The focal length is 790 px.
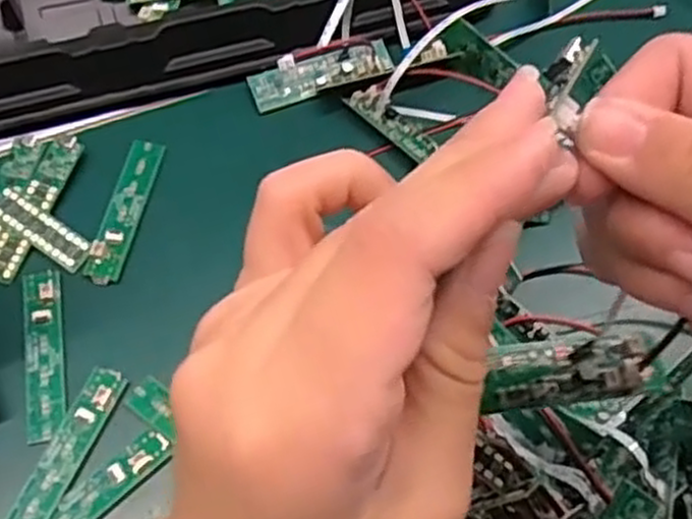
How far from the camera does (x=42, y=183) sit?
1.338 feet

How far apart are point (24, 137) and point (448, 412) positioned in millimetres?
340

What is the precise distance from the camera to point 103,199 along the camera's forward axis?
0.41 meters

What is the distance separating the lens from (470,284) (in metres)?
0.15

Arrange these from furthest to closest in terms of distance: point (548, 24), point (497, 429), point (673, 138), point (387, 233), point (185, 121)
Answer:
point (548, 24) > point (185, 121) > point (497, 429) > point (673, 138) > point (387, 233)

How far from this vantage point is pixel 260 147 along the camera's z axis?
43.6 cm

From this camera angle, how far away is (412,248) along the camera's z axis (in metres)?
0.13

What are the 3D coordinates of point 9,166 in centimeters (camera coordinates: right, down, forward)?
(-17.4, -4.8, 40.8)

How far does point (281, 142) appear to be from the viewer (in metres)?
0.44

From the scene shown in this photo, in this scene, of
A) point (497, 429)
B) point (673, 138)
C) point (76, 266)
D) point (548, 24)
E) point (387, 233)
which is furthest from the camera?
point (548, 24)

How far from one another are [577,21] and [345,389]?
43.2 cm

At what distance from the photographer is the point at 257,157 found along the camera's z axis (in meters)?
0.43

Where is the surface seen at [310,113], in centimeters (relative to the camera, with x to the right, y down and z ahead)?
(-2.0, -8.2, 44.3)

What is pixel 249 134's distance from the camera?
0.44m

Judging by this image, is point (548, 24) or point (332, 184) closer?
point (332, 184)

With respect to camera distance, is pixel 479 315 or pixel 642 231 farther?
pixel 642 231

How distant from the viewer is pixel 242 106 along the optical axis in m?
0.44

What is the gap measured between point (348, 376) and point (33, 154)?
0.34 meters

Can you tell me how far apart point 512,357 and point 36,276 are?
9.60 inches

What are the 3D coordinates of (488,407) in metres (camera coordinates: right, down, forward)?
(0.046, 0.048, 0.257)

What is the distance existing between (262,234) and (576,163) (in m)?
0.07

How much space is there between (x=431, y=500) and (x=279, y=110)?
1.066ft
